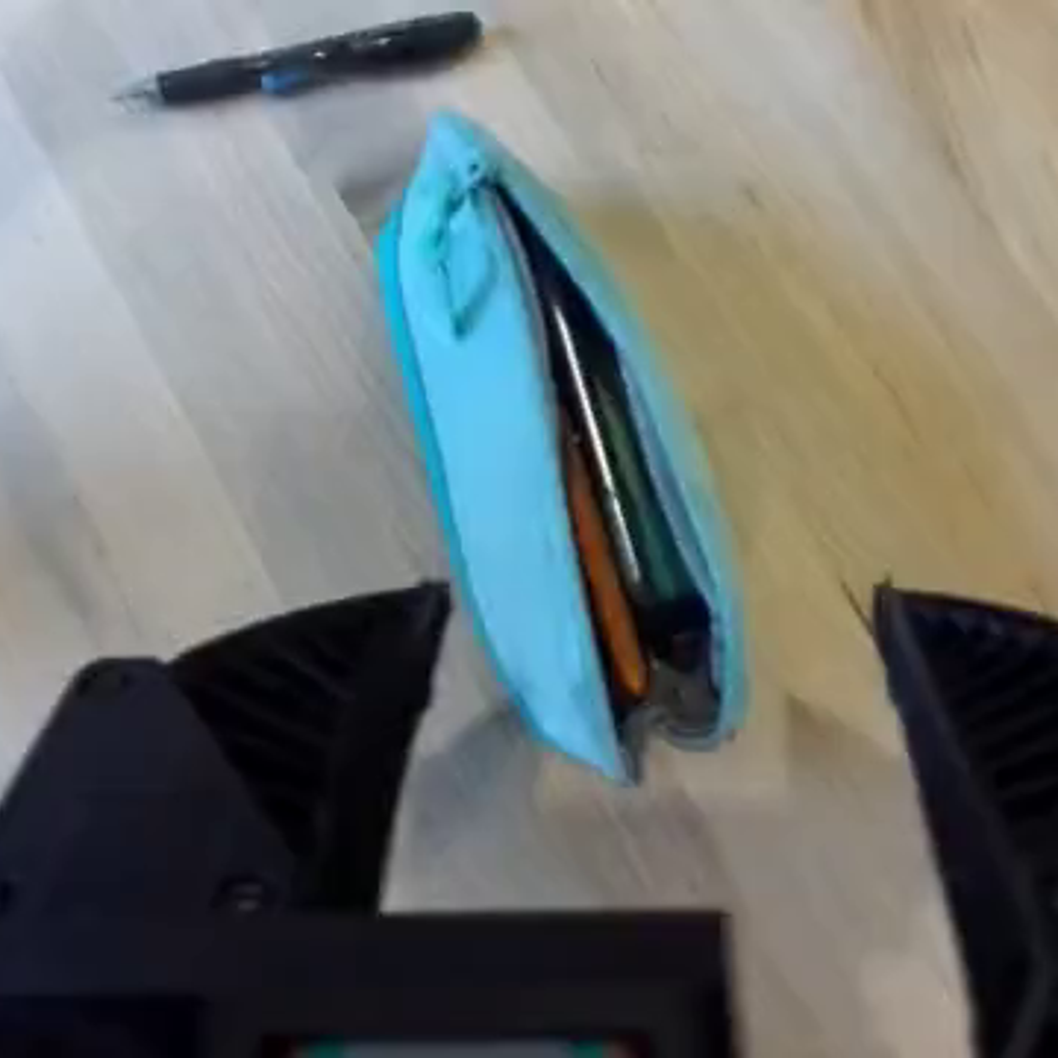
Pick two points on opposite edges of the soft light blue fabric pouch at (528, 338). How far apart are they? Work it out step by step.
Actual size: about 20.6 cm
Opposite edges: (467, 123), (642, 736)
Size in the image = sqrt((642 - 467)^2 + (736 - 123)^2) = 637 px
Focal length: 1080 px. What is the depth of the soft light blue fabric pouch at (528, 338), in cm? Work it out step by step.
Distance = focal length * actual size / size in the image = 1080 * 20.6 / 637 = 34.9 cm
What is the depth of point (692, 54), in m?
0.456
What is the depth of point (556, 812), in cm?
38.3
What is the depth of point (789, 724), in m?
0.398
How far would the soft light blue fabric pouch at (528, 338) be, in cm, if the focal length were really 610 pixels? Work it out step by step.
Distance = focal length * actual size / size in the image = 610 * 20.6 / 637 = 19.7 cm
